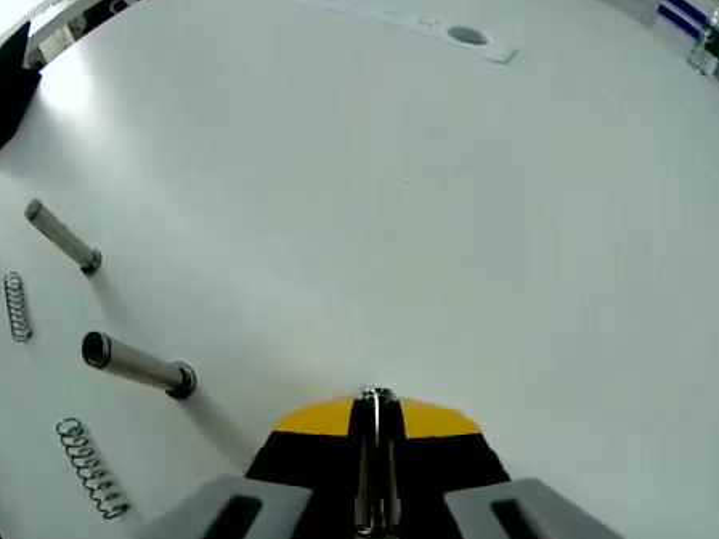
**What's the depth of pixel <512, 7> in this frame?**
roughly 0.310 metres

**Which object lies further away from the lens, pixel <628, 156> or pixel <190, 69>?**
pixel <190, 69>

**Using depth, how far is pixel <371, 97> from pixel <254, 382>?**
roughly 0.186 metres

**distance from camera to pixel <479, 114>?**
roughly 0.197 metres

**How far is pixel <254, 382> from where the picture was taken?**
roughly 0.129 metres

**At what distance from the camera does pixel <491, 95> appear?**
roughly 0.208 metres

